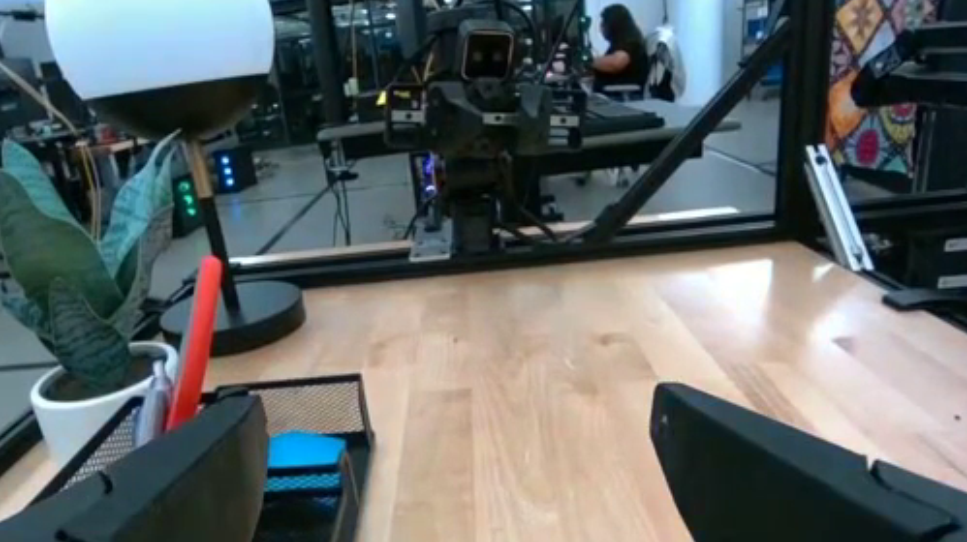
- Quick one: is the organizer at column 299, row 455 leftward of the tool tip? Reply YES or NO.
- YES
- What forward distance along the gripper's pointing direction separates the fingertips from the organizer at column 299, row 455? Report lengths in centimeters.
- 23.6 centimeters
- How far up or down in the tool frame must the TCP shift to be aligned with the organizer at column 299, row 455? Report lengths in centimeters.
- 17.1 centimeters down
